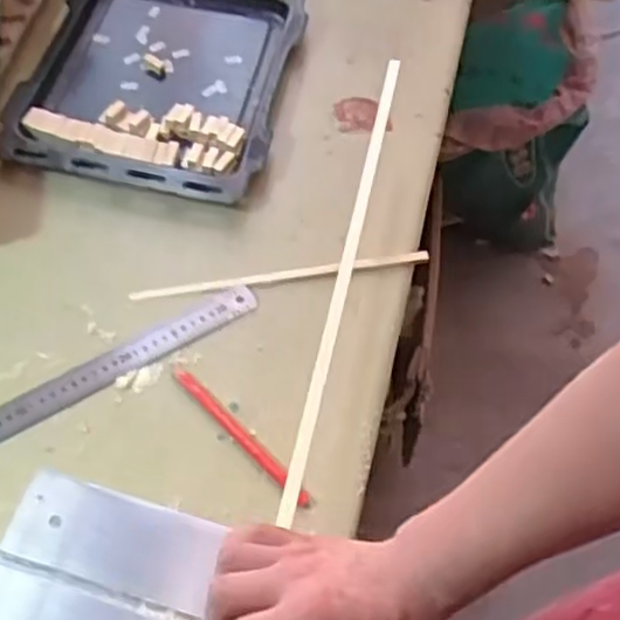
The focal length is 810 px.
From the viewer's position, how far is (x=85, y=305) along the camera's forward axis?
2.385ft

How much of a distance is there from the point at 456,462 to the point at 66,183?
913 millimetres

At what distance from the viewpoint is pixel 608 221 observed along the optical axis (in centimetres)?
193.4

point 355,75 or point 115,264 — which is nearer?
point 115,264

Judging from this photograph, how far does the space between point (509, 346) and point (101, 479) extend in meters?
1.134

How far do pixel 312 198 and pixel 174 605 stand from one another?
44.9cm

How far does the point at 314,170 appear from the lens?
0.849 m

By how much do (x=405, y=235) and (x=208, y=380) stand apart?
0.253 meters

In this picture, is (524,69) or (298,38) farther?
(524,69)

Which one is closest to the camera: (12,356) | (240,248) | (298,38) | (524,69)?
(12,356)

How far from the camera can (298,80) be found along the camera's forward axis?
925 mm

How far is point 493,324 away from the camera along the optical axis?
65.25 inches

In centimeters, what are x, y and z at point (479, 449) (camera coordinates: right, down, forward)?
(29.7, 24.8, 146.6)

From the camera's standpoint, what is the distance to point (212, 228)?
0.802 metres

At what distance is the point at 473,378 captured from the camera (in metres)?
1.571

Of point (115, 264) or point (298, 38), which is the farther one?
point (298, 38)

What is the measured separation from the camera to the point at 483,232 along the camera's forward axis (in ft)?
5.891

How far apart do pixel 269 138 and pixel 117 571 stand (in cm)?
48.2

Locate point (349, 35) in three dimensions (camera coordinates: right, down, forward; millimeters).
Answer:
(45, -324, 965)

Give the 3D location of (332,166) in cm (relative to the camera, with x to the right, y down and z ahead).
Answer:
(2.3, -15.1, 85.7)

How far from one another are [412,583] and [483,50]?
121.5 centimetres

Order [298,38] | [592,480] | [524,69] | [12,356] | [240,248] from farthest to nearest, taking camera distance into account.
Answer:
1. [524,69]
2. [298,38]
3. [240,248]
4. [12,356]
5. [592,480]

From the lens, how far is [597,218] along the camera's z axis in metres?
1.925
